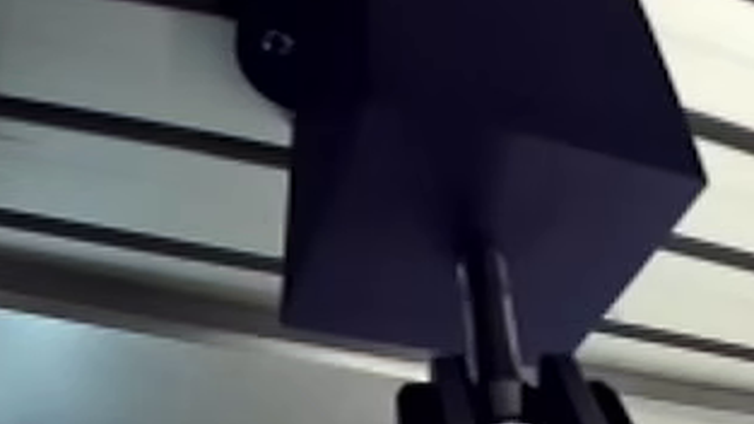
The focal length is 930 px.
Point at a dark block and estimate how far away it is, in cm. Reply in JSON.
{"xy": [461, 63], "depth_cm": 17.9}
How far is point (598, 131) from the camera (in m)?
0.177
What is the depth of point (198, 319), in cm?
32.4
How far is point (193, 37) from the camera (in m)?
0.238
